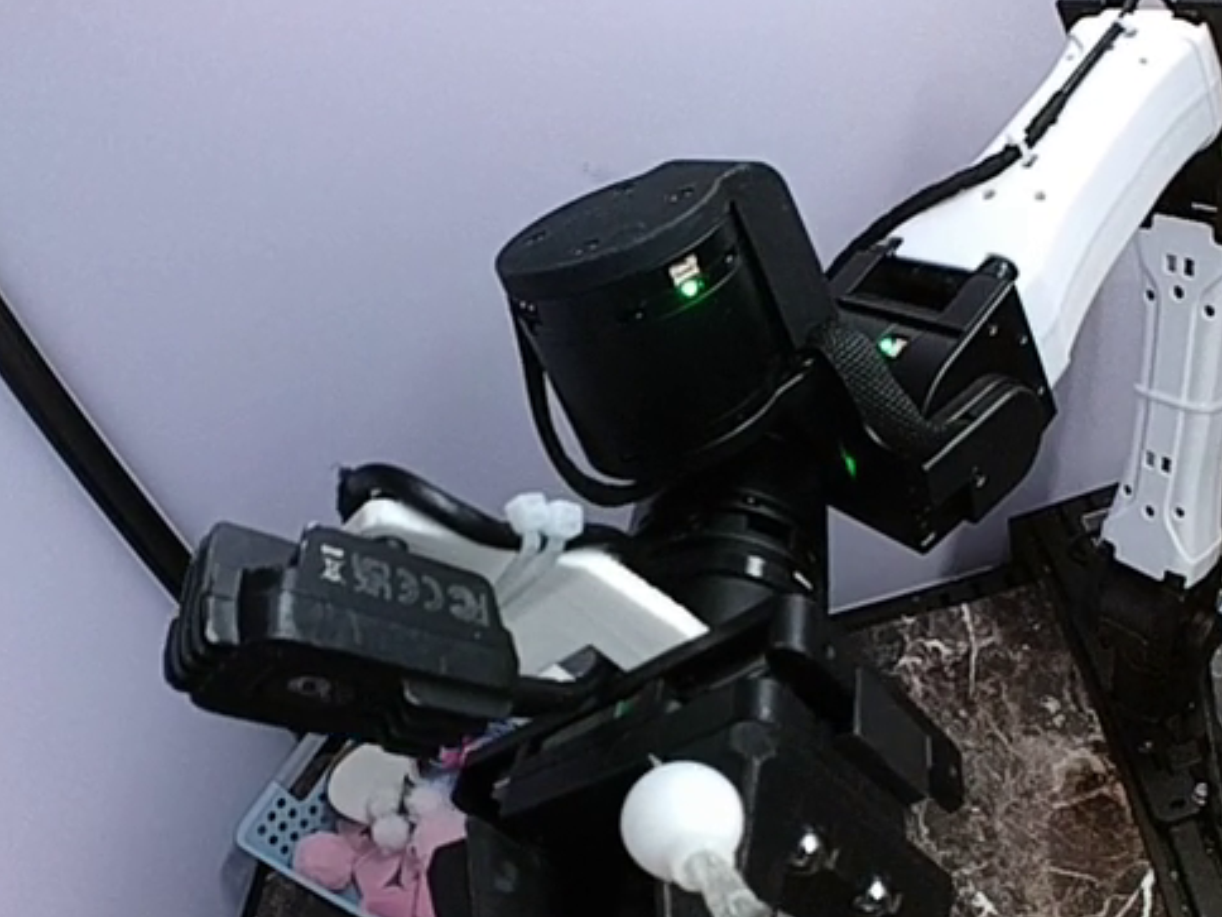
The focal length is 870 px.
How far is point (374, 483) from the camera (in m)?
0.138
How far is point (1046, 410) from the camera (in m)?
0.238
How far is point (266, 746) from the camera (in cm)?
84.3
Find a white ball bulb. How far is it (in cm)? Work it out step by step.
Position in the image: (680, 809)
Opposite edges: (640, 865), (726, 780)
Size in the image = √((726 − 640)² + (865 − 780)²) = 121 px
True size ≈ 1.5 cm
Depth = focal length × true size ÷ size in the image = 870 × 1.5 ÷ 121 = 10.8 cm
